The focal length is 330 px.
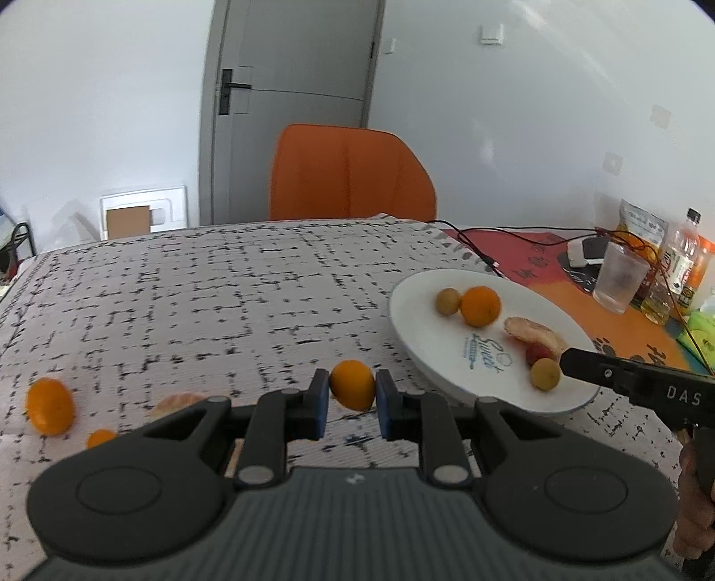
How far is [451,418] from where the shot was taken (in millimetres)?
85

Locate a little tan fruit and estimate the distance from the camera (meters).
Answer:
[448,301], 0.318 meters

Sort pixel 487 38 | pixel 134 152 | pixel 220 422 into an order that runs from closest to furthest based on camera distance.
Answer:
1. pixel 220 422
2. pixel 487 38
3. pixel 134 152

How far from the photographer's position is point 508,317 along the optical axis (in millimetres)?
333

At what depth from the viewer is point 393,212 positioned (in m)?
0.881

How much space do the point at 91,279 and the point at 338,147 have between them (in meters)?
0.664

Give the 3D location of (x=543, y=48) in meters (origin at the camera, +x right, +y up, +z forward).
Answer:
(0.578, 0.771, 0.680)

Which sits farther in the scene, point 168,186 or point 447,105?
point 168,186

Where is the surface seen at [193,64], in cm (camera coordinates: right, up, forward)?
(-75.5, 109.4, 112.3)

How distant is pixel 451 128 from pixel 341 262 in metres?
1.014

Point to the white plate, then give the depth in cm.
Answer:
(416, 322), 29.3 cm

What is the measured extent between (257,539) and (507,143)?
1.152 metres

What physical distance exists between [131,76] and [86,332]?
1.534 meters

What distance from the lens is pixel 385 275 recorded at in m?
0.401

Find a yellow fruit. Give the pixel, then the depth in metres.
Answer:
[545,374], 0.243 metres

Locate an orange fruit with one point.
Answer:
(49, 406)

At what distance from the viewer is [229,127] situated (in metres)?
1.373

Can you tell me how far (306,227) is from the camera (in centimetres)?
50.9

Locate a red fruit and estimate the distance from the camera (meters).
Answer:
(539,353), 0.265 meters

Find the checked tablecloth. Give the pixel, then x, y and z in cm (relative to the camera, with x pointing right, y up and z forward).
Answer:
(179, 295), at (-17.7, 0.3, 30.1)

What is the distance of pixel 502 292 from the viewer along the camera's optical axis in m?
0.344

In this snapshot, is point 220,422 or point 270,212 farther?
point 270,212

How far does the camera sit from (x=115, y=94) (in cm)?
101.3
